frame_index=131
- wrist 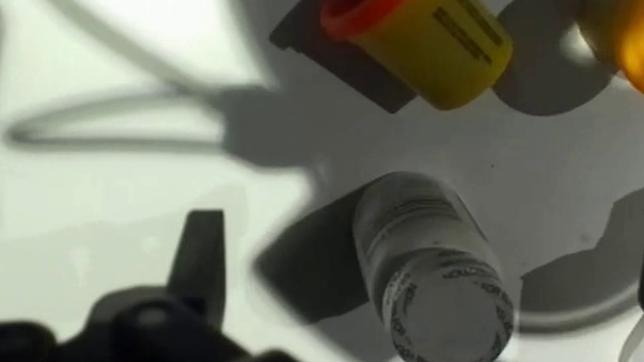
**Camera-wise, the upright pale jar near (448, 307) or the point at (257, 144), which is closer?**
the upright pale jar near (448, 307)

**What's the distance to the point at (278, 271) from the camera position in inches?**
13.2 inches

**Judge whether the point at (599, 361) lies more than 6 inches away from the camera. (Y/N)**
Y

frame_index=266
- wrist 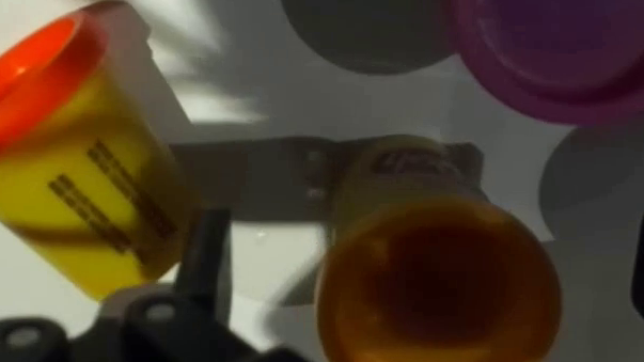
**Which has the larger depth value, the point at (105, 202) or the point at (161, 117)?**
the point at (161, 117)

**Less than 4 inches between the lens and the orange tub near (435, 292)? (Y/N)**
N

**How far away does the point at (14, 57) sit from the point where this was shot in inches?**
7.4 inches

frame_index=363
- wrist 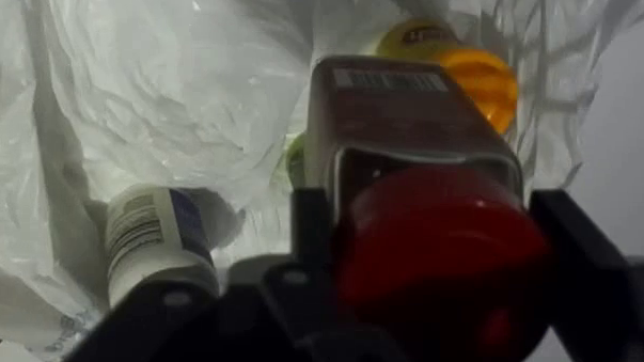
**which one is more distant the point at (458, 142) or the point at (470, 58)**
the point at (470, 58)

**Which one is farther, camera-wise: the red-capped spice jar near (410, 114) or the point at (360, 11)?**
the point at (360, 11)

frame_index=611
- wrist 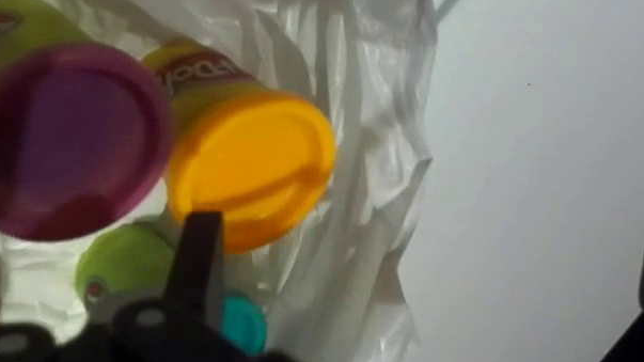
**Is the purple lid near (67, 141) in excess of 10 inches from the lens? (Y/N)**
N

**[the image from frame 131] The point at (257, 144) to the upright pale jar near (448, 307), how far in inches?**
4.2 inches

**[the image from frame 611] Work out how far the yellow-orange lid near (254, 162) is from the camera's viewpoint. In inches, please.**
8.3 inches

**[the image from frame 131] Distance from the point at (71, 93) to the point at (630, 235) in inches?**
9.4 inches

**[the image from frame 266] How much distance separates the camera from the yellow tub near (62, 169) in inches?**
6.5 inches

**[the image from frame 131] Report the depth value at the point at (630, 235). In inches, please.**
13.4 inches

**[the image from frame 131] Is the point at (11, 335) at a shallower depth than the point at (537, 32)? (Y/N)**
Y

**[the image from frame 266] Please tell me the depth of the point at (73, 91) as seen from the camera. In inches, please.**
6.4 inches

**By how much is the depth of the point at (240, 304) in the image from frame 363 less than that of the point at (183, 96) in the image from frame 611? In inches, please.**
3.2 inches

